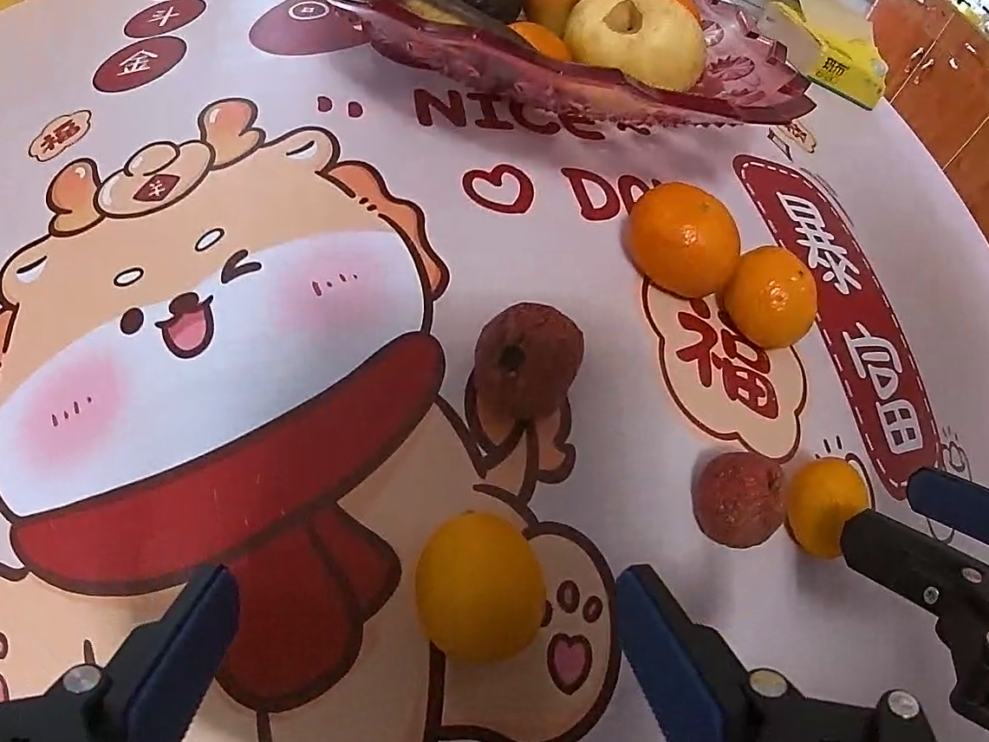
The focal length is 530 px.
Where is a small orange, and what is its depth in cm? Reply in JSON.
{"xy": [479, 585], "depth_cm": 11.5}
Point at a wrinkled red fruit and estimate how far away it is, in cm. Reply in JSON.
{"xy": [739, 498], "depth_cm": 13.4}
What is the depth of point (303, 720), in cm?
12.1
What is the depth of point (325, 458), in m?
0.148
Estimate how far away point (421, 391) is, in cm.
15.9
